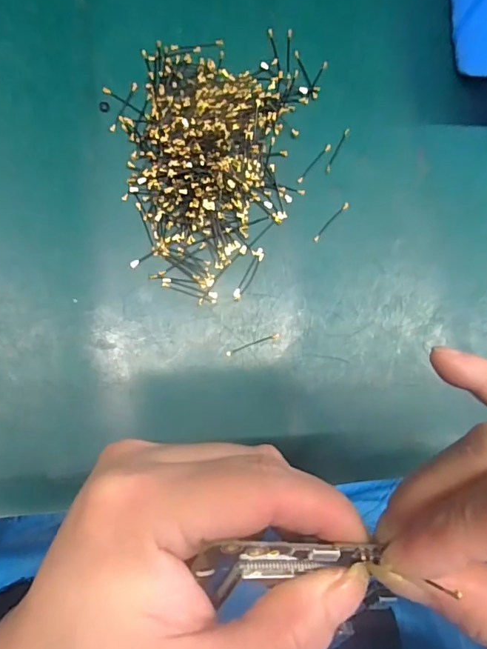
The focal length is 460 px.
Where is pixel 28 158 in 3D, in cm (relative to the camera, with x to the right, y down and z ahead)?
(-10.3, -8.0, 22.6)

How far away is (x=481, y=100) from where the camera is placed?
0.851 ft

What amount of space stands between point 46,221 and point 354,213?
0.153 meters

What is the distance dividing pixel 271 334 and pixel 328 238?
59 millimetres

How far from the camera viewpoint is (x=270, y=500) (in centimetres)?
11.4

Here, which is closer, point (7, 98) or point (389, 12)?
point (7, 98)

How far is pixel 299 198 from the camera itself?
9.31 inches

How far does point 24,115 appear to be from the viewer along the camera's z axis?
0.750 ft

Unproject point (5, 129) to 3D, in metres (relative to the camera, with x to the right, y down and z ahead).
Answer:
(-0.114, -0.094, 0.227)

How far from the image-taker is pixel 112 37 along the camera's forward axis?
9.38 inches

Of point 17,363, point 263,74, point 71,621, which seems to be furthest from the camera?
point 263,74

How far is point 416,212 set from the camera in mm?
246

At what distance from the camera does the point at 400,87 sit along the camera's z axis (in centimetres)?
25.5

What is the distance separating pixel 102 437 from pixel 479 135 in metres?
0.259

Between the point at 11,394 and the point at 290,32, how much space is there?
0.230 m

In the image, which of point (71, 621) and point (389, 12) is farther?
point (389, 12)

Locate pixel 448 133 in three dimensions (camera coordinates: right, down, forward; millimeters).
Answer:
(114, -106, 258)

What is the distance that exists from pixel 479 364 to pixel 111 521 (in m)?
0.112

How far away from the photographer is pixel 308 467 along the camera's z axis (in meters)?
0.226

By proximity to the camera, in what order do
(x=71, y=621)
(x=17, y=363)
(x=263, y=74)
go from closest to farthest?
1. (x=71, y=621)
2. (x=17, y=363)
3. (x=263, y=74)

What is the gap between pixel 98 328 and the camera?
0.719ft

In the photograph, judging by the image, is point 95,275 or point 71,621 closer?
point 71,621

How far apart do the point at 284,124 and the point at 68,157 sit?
10.8cm
